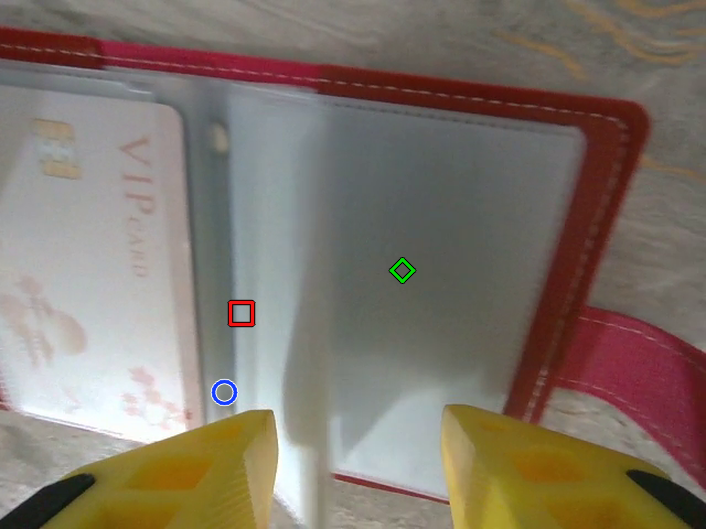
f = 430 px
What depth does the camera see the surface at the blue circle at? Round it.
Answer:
Its depth is about 11 cm.
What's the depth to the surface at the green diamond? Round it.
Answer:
Its depth is about 10 cm.
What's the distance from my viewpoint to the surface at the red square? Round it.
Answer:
10 cm, roughly.
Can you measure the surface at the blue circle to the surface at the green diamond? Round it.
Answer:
My estimate is 6 cm.
